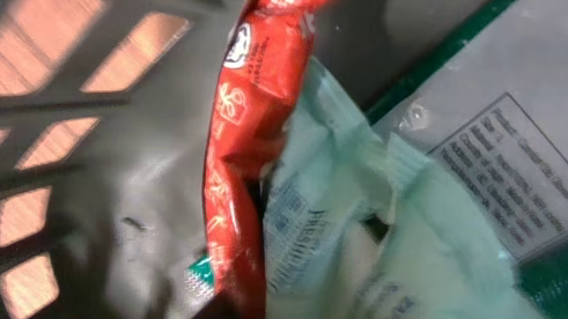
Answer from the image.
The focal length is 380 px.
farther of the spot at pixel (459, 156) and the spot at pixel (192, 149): the spot at pixel (192, 149)
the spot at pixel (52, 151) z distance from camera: 4.0 inches
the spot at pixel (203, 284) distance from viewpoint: 5.0 inches
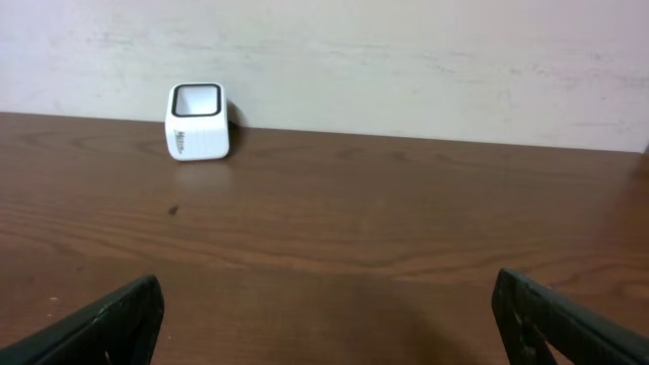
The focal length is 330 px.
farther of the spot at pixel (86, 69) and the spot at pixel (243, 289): the spot at pixel (86, 69)
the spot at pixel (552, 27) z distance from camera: 20.1 inches
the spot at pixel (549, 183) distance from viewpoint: 19.3 inches
